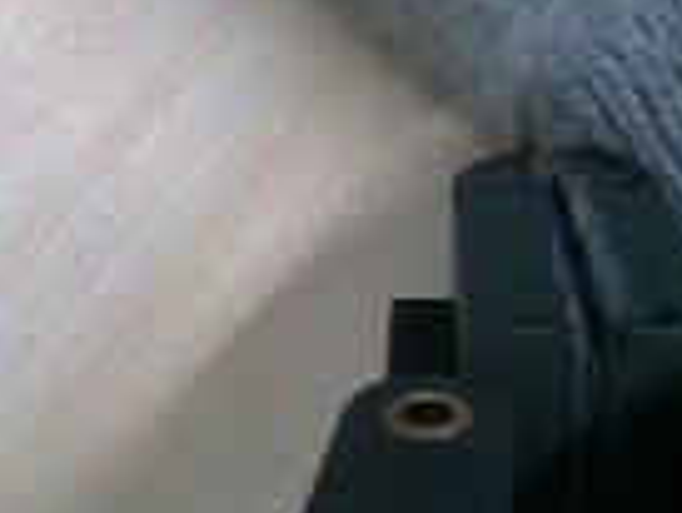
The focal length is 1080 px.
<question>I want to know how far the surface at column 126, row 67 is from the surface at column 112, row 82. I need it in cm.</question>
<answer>0.2 centimeters</answer>
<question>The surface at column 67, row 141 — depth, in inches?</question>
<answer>4.6 inches</answer>
